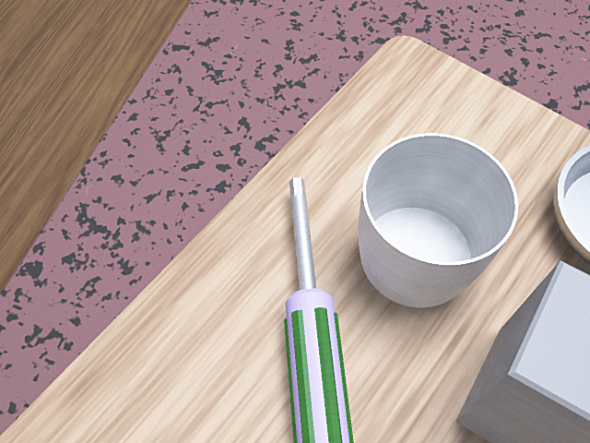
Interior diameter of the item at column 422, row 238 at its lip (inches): 2.2 in
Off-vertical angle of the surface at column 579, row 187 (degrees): 90°
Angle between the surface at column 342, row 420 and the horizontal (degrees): 54°
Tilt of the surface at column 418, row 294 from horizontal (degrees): 84°
